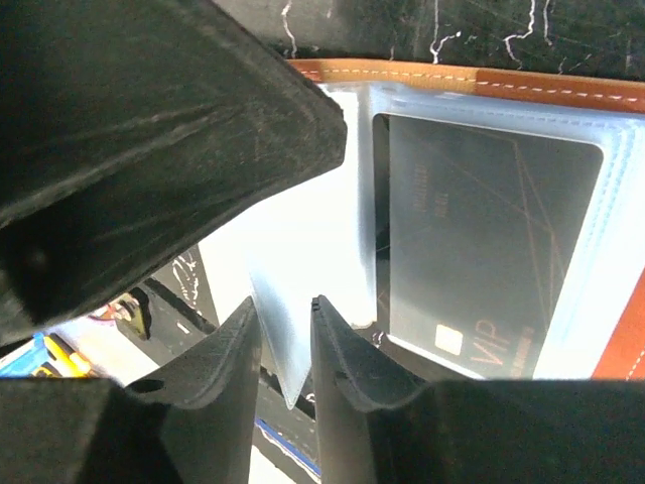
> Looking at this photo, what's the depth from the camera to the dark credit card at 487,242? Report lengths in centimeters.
12.8 cm.
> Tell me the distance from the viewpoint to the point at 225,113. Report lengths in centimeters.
8.1 cm.
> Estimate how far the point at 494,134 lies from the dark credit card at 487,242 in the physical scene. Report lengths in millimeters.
32 mm.
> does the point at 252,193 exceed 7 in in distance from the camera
Nope.
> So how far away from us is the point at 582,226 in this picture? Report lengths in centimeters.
11.2 cm.
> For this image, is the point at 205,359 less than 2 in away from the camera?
Nope.
